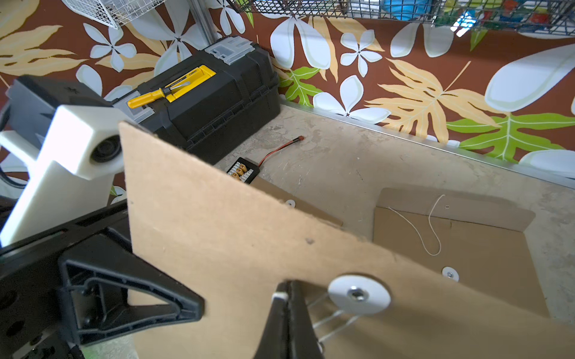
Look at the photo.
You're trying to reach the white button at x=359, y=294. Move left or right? Right.
